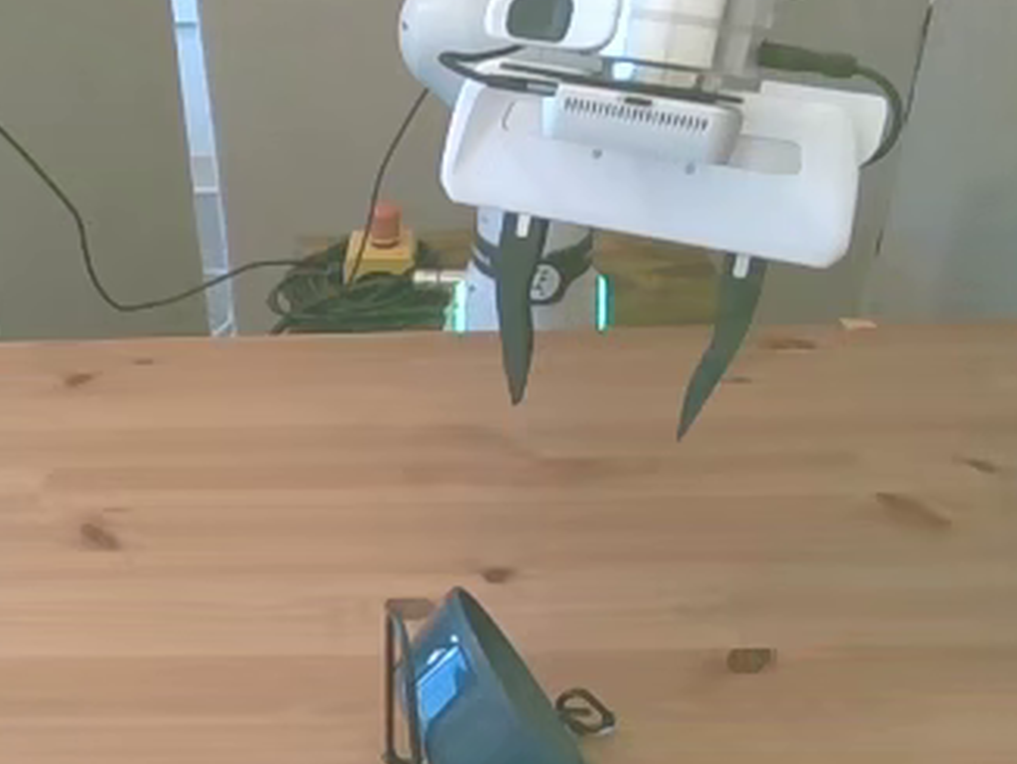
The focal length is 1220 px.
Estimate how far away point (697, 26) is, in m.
0.538
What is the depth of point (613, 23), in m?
0.551
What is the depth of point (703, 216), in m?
0.580
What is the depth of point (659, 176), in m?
0.583
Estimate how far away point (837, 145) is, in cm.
55.2
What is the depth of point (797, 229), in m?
0.567
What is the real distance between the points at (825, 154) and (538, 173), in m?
0.132
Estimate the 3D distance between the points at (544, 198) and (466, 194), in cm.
4.0
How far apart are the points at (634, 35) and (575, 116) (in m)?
0.054
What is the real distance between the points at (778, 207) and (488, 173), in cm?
13.9
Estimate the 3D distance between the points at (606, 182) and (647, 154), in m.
0.023
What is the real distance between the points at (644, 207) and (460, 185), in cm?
9.2
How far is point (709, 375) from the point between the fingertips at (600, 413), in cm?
6.1
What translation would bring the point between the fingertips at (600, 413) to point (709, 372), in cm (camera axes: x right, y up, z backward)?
4.7, 2.0, 3.5
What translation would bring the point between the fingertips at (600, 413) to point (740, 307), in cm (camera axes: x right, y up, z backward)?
5.8, 5.1, 4.9
